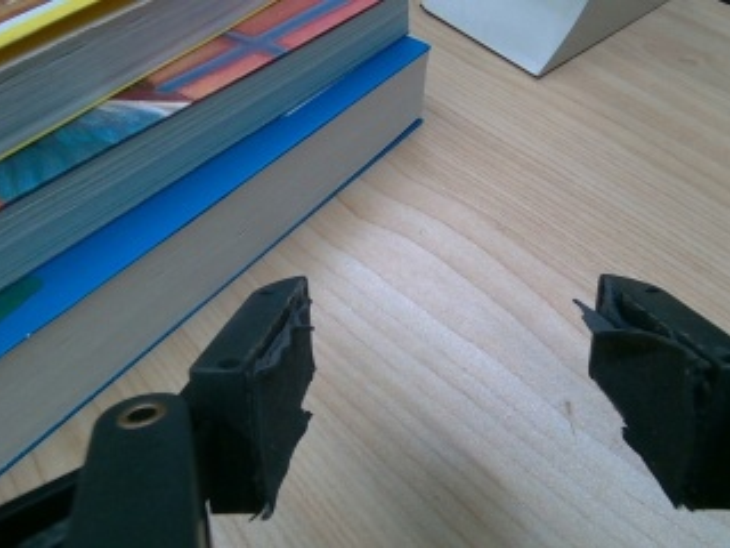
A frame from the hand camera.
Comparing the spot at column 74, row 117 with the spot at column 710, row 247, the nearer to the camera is the spot at column 74, row 117.
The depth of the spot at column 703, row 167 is 192 mm.
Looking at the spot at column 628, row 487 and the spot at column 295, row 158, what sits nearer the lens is the spot at column 628, row 487.
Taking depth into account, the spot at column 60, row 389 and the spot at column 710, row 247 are 211 mm apart.
